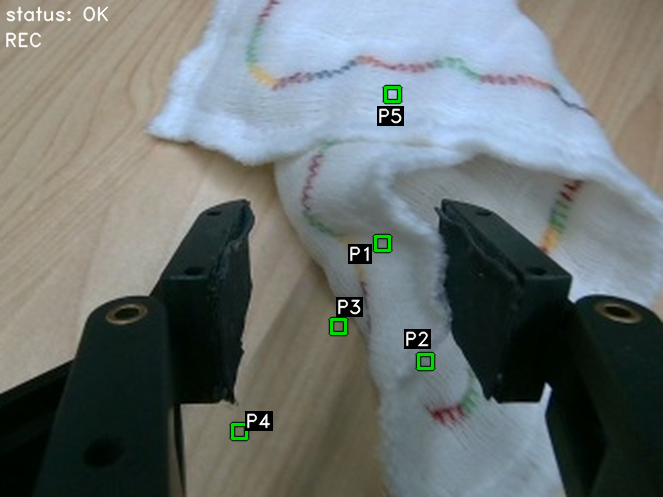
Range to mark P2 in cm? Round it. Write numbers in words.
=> Ten centimetres
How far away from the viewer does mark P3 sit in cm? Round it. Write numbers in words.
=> Twelve centimetres
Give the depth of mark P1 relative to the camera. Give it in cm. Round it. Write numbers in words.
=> Eleven centimetres
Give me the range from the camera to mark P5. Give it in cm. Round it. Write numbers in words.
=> Eleven centimetres
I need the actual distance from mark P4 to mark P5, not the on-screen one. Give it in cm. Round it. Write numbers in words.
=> Nine centimetres
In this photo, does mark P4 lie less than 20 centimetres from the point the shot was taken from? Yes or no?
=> Yes
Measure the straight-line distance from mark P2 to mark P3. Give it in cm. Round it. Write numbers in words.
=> Three centimetres
